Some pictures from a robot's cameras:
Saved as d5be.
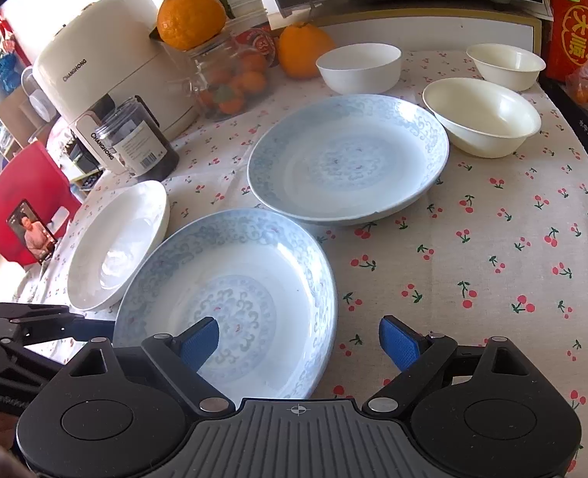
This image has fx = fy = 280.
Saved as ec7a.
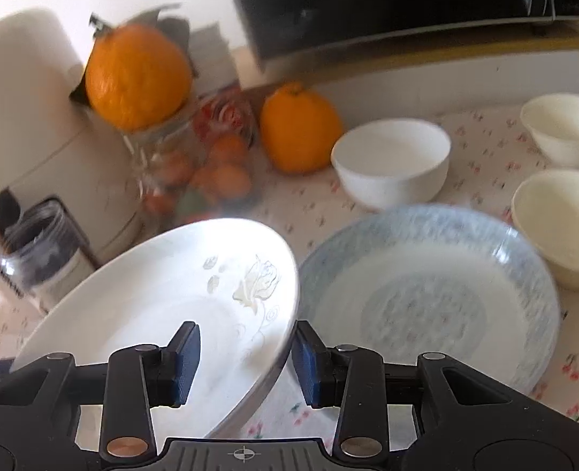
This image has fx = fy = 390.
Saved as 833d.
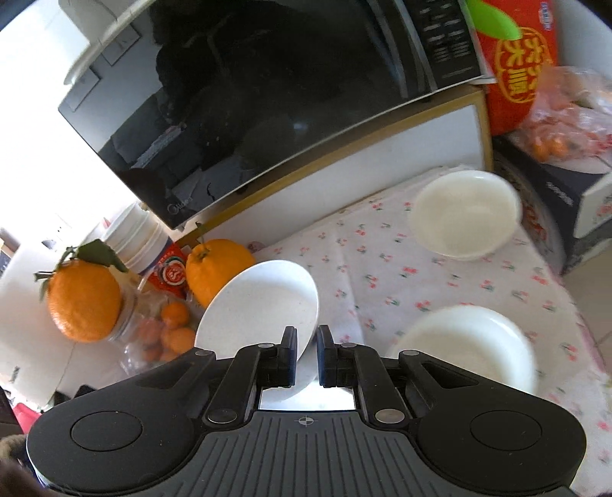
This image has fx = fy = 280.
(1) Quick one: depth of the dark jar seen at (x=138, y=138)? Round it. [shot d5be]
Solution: 32 cm
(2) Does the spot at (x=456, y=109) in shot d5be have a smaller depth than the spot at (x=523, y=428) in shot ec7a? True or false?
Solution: False
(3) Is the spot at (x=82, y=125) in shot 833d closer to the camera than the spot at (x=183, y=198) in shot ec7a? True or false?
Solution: True
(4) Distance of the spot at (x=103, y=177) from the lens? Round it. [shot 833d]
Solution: 46 cm
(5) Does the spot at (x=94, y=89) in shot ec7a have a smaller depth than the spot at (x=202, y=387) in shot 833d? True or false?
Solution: False
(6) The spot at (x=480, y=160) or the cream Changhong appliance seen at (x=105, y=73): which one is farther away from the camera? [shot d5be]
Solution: The cream Changhong appliance seen at (x=105, y=73)
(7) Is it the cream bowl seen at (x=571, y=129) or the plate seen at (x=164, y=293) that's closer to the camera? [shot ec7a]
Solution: The plate
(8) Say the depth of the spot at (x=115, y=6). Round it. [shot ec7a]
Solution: 59 cm
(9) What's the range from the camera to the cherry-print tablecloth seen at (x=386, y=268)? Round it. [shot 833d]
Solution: 31 cm
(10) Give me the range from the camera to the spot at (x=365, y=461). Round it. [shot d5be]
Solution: 4 cm
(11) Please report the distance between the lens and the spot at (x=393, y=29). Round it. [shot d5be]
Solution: 39 cm
